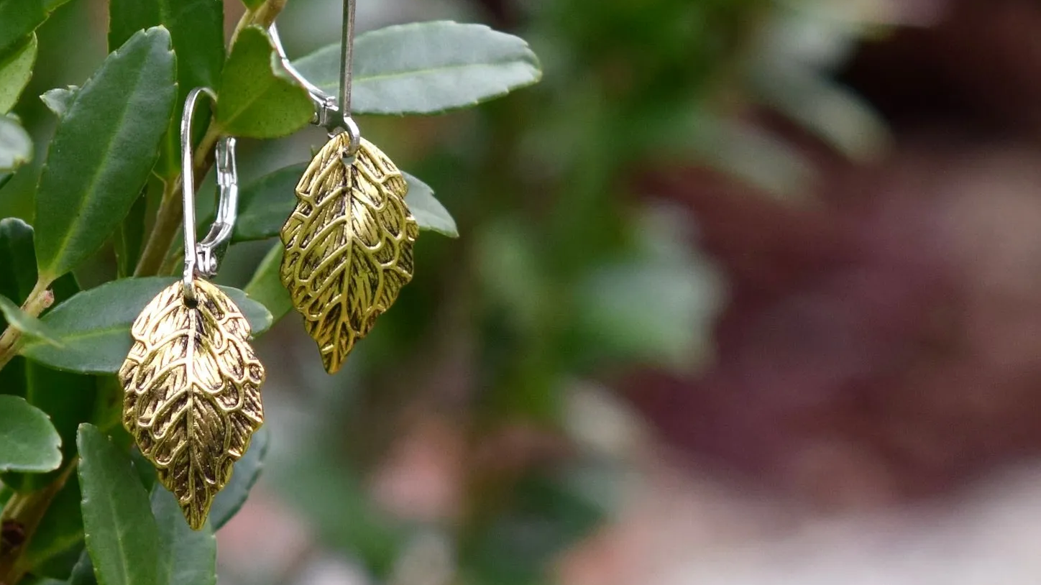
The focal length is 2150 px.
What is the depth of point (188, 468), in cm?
18.2
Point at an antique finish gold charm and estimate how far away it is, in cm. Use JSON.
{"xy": [195, 351], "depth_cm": 18.0}
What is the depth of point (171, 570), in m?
0.192
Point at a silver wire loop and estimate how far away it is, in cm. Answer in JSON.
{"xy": [226, 201], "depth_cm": 19.5}
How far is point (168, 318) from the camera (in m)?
0.181
